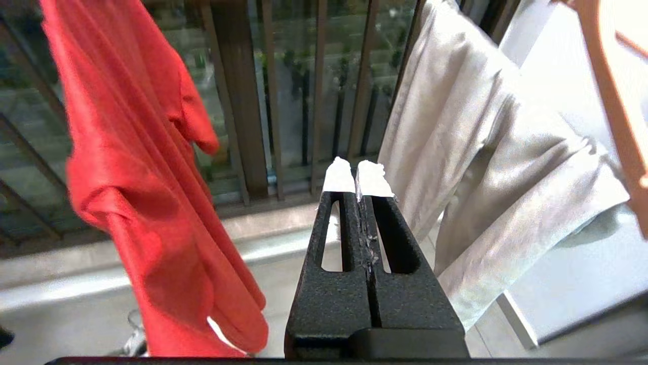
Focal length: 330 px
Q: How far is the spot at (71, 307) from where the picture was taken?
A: 1.165m
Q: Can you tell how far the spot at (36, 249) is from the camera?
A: 1.054m
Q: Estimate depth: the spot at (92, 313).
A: 1.159m
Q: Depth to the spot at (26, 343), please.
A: 1.094m
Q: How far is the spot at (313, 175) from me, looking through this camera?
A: 1.199m
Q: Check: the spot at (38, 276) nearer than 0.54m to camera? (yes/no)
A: no
